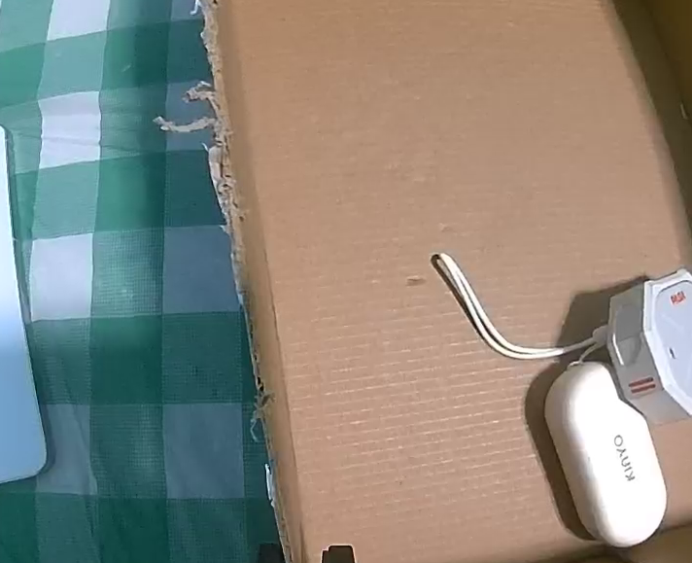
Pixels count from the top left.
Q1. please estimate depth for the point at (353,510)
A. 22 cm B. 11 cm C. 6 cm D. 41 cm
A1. A

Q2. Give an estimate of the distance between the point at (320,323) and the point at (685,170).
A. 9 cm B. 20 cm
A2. B

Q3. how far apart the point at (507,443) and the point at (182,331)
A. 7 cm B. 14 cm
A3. B

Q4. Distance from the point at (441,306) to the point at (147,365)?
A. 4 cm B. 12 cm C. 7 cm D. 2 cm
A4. B

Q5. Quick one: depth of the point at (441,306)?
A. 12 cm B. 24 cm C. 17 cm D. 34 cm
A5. B

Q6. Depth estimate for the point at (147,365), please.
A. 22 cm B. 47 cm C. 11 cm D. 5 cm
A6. A

